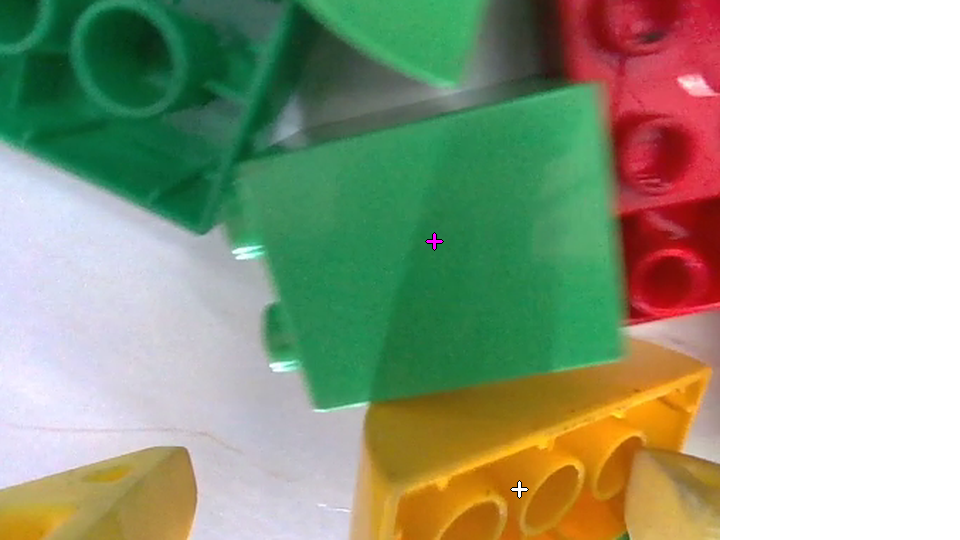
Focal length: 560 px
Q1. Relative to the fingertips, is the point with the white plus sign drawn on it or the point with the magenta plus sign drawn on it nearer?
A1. Go with the point with the white plus sign drawn on it.

